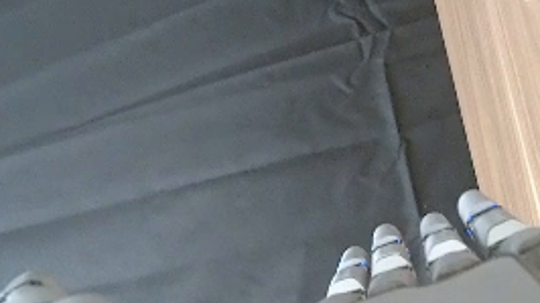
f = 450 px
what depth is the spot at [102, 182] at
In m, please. Approx. 0.579 metres
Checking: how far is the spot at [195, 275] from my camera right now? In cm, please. Approx. 53.6 centimetres
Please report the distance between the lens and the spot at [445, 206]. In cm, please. Approx. 47.6 centimetres
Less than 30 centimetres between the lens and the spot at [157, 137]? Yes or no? No
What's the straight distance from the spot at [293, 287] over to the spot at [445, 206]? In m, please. Approx. 0.190 metres
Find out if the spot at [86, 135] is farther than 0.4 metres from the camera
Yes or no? Yes
